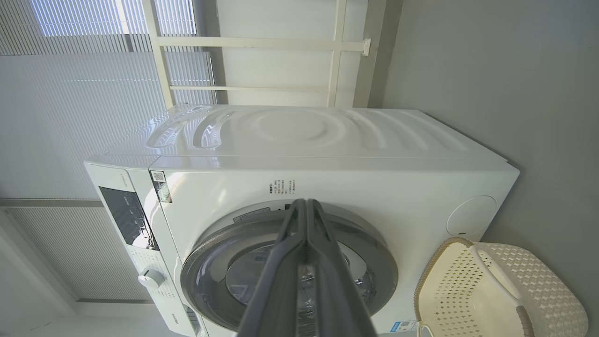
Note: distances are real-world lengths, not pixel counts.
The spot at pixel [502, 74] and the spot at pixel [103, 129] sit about 157.5cm from each other.
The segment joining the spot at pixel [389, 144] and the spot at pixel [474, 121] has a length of 24.0cm.
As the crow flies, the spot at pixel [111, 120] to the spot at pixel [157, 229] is 102.8cm.
